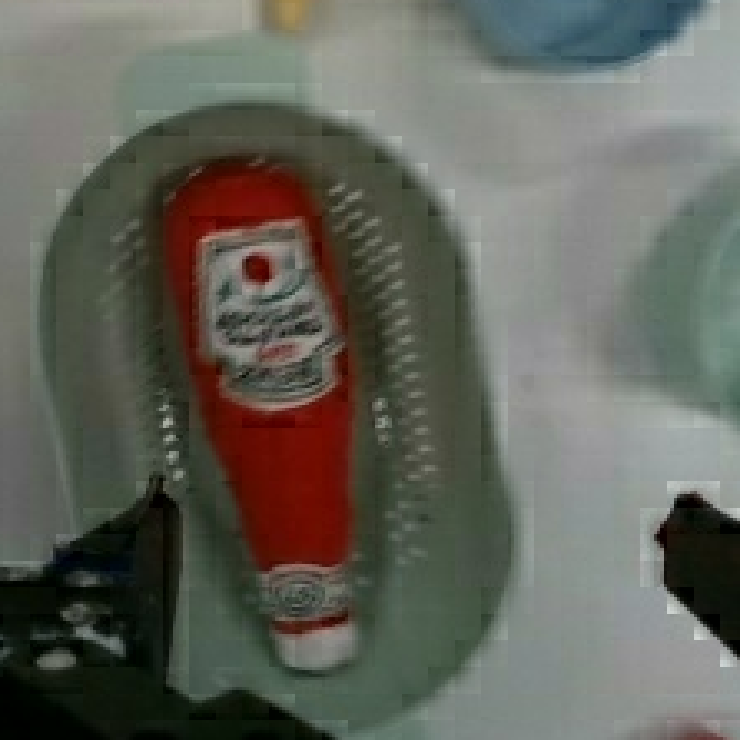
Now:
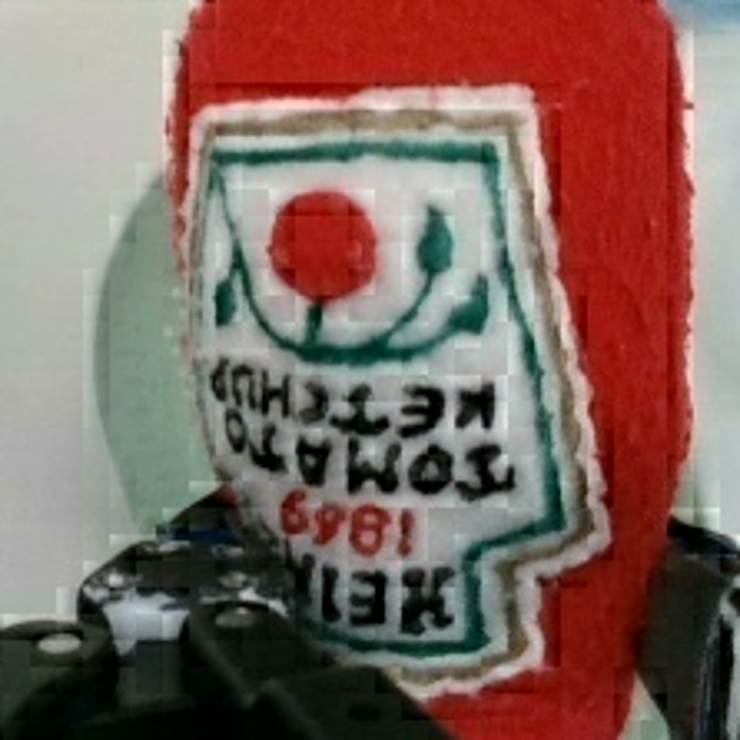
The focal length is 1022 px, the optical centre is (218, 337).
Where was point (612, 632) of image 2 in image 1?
moved
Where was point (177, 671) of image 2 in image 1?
on the gripper
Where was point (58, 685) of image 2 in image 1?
on the gripper
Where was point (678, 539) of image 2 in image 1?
on the gripper
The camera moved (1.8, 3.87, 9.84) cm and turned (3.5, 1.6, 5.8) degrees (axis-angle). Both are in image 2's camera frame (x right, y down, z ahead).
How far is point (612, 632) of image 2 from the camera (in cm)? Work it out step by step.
Match in image 1: it moved, so can't triangulate
Depth by eye ≈ 12.5 cm
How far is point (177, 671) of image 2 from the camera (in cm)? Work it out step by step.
Match in image 1: it moves with the camera, so can't triangulate
Depth by eye ≈ 10.8 cm
